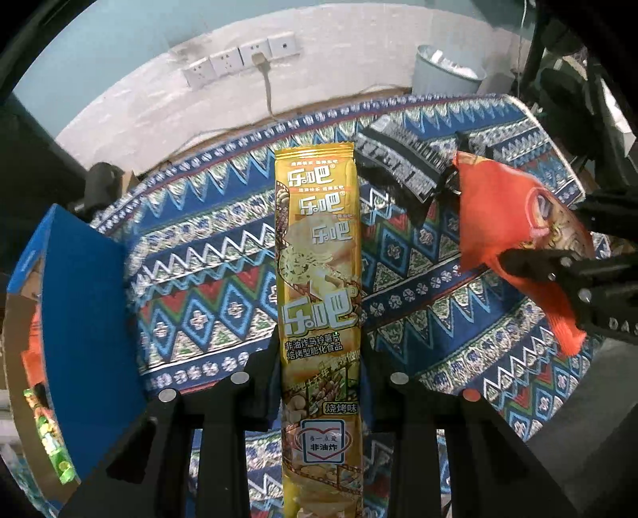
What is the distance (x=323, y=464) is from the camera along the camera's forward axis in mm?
78

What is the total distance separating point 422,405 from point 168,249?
21.7cm

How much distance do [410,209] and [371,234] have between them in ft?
0.15

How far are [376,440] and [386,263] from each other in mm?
141

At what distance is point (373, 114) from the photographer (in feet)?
0.73

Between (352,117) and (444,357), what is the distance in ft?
0.81

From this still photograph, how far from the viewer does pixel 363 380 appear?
0.08 meters

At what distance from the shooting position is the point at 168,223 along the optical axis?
0.20m

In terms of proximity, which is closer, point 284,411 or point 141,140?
point 284,411

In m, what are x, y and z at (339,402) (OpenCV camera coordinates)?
(0.008, 0.052, 0.085)

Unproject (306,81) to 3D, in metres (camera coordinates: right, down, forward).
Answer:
(-0.035, -0.613, 0.630)

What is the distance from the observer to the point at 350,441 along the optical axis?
0.08 metres

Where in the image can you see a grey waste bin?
(447,74)

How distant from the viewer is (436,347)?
0.17m

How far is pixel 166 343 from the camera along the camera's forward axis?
163 mm

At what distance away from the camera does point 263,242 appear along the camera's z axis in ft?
0.66

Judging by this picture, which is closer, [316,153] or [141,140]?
[316,153]

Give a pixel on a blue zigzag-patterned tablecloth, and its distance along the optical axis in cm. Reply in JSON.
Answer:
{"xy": [207, 255], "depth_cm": 19.3}
